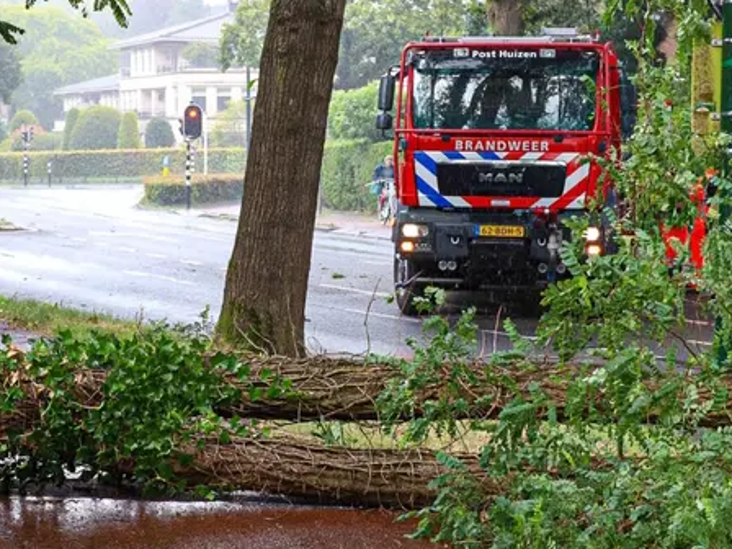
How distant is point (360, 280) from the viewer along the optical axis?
24.6 m

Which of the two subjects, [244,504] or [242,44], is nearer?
[244,504]

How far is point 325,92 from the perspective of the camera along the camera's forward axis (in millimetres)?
12490

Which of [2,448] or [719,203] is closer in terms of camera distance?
[719,203]

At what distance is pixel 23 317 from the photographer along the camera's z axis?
16.4 meters

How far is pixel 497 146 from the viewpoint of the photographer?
18.2 m

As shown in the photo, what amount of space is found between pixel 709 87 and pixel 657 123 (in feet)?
40.6

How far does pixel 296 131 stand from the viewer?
490 inches

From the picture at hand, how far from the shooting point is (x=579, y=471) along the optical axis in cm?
669

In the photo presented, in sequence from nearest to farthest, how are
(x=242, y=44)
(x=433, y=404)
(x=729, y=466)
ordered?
(x=729, y=466) < (x=433, y=404) < (x=242, y=44)

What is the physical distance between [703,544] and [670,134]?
71.6 inches

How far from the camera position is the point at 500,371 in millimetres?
7611

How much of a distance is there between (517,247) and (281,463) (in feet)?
35.1

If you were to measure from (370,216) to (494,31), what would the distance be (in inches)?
763

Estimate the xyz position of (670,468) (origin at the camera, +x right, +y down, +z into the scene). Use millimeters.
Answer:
(1169, 744, 6364)

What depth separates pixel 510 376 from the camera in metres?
7.61

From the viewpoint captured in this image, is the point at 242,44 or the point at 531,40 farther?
the point at 242,44

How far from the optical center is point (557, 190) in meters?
18.3

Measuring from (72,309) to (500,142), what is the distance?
5028 mm

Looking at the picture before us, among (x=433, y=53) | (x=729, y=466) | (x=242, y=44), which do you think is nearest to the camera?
(x=729, y=466)

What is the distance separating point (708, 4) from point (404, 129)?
10.1m

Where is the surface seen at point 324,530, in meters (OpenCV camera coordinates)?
(-0.20, 1.20, 7.70)

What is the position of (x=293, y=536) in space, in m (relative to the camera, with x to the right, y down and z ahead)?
(-0.34, 1.21, 7.56)
